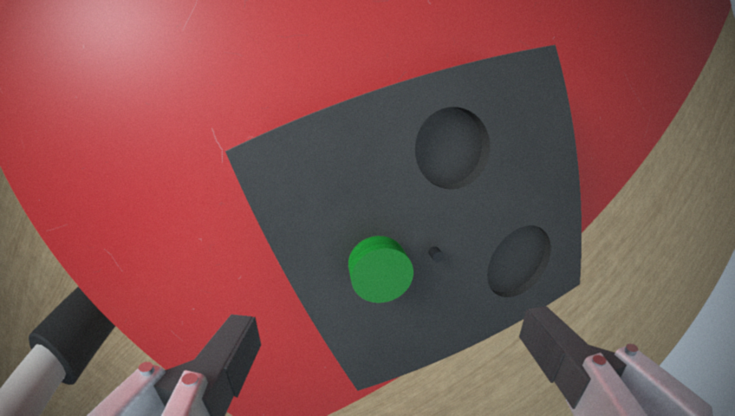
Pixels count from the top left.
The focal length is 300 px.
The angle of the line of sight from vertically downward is 20 degrees.
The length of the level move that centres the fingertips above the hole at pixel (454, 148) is 0.07 m.
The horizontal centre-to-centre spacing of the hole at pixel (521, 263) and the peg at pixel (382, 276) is 0.09 m.
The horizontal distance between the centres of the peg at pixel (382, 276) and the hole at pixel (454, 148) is 0.07 m.
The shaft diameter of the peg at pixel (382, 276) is 0.03 m.
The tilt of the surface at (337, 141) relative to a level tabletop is 0 degrees.
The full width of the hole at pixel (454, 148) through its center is 0.04 m.
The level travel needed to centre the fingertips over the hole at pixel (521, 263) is 0.10 m.
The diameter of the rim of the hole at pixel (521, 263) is 0.05 m.
